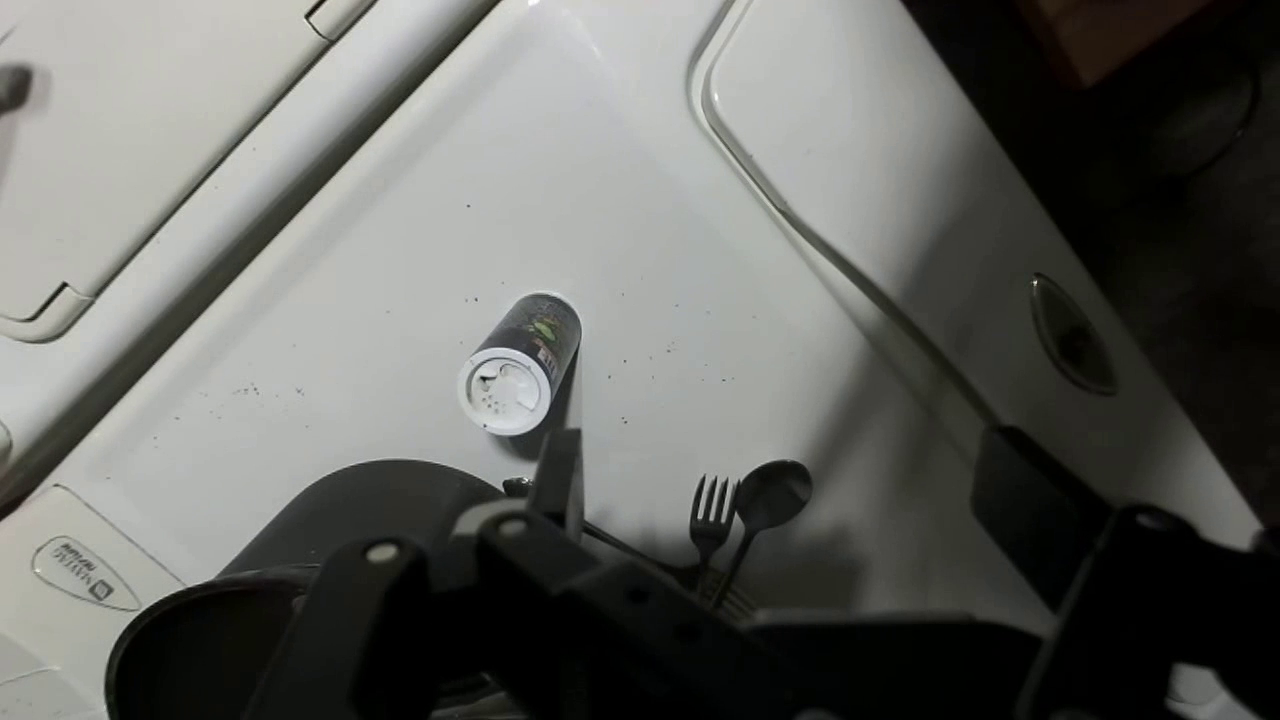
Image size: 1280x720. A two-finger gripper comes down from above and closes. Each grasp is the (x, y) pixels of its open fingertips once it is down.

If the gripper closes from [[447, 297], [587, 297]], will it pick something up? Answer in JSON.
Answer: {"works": false, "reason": "slips"}

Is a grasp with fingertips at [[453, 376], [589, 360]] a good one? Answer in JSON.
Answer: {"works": true}

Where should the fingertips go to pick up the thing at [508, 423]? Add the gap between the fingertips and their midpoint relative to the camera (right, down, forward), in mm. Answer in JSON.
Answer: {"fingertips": [[462, 331], [576, 403]], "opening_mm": 63, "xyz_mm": [-58, 2, 344]}

